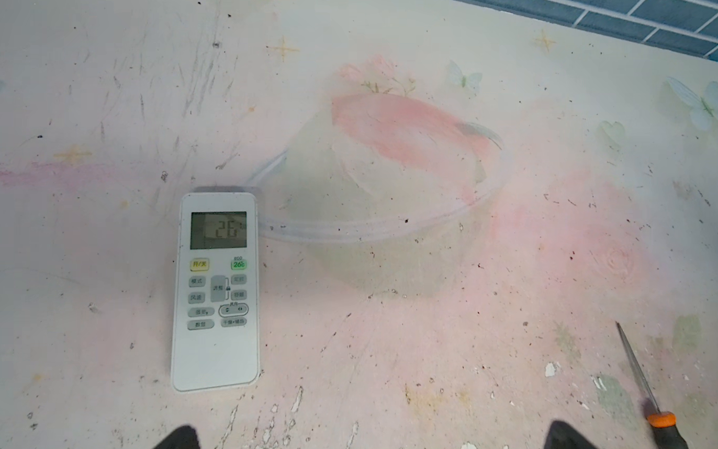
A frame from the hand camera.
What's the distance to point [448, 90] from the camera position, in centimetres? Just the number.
38.3
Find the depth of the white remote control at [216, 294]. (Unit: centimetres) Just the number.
24.5
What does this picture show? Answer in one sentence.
A white remote control and a screwdriver with an orange and black handle lie on a worn, speckled surface with a faded pink floral and butterfly pattern, with the dark tips of a gripper at the bottom edge.
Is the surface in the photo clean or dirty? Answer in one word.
Dirty
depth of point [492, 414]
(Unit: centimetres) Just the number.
27.0
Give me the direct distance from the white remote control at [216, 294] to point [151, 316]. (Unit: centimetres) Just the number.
4.8
